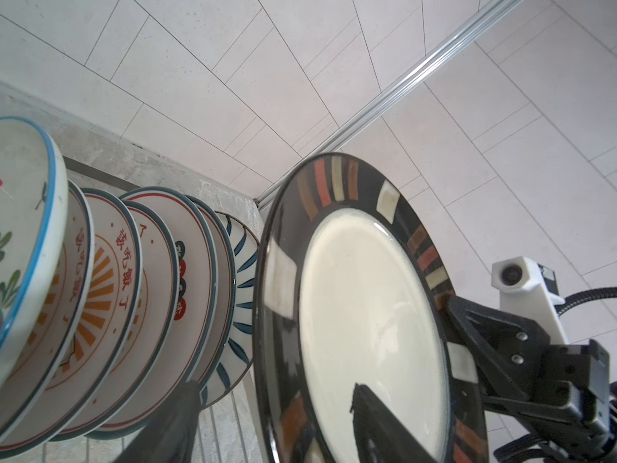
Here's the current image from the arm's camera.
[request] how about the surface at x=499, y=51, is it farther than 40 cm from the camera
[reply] Yes.
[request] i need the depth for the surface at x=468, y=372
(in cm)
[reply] 21.8 cm.
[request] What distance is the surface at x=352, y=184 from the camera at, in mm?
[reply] 184 mm.
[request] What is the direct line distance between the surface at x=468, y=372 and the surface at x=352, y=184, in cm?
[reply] 17.0 cm.
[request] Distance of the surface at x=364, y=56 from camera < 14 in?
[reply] No.
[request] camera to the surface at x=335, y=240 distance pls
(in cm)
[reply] 16.1 cm.
